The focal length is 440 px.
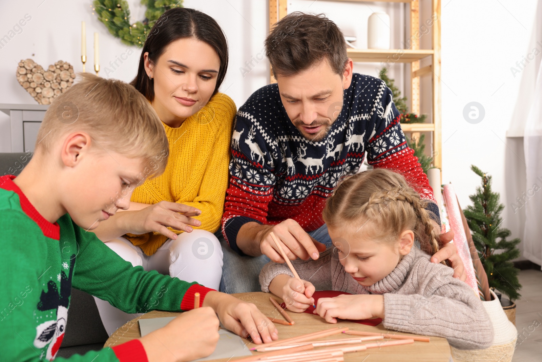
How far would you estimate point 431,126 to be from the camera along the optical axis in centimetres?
277

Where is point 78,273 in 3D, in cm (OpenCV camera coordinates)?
(-40, 19, 92)

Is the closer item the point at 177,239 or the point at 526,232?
the point at 177,239

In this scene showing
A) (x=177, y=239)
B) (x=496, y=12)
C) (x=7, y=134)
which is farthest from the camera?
(x=496, y=12)

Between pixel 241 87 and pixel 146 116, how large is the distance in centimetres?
215

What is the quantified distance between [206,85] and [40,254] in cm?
86

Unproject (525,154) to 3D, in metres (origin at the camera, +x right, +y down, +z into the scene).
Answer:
(1.69, -0.18, 2.91)

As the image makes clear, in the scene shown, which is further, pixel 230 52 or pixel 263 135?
pixel 230 52

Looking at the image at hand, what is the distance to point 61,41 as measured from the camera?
100 inches

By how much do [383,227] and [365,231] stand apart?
1.8 inches

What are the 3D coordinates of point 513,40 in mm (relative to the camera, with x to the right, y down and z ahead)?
(1677, -969, 3027)

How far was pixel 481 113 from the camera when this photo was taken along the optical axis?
301 centimetres

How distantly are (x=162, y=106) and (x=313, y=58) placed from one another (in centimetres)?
53

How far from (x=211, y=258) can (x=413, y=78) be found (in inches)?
91.3

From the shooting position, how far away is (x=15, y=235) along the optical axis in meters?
0.63

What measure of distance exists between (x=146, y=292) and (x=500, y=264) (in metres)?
2.04

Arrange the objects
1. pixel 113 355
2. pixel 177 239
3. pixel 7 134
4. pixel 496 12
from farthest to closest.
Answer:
pixel 496 12
pixel 7 134
pixel 177 239
pixel 113 355

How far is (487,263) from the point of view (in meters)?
2.26

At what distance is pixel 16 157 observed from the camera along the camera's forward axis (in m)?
1.67

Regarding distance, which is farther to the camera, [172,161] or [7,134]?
[7,134]

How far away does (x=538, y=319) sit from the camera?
7.26ft

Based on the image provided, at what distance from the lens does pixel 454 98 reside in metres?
2.99

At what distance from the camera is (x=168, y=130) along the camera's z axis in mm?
1439
